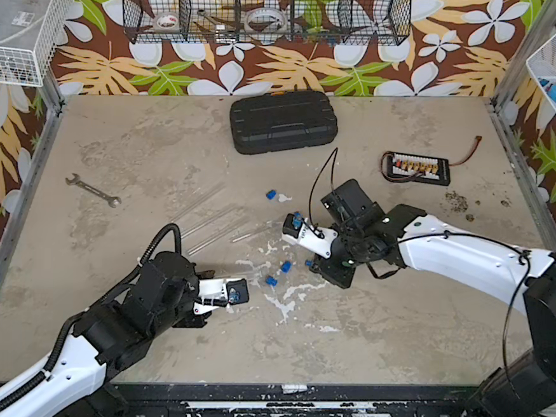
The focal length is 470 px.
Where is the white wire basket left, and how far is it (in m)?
(2, 18), 0.870 m
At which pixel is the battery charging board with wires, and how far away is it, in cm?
(397, 165), 107.9 cm
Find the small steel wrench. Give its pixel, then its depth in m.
(75, 179), 1.076 m
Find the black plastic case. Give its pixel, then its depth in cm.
(275, 121), 110.2 cm
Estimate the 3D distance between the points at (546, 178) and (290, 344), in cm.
72.8
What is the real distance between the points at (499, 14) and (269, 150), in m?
0.615
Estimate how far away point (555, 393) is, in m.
0.517
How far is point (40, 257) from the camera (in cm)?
95.2
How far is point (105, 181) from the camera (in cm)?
107.3
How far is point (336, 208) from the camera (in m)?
0.728
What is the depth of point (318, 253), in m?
0.787
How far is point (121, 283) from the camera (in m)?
0.654
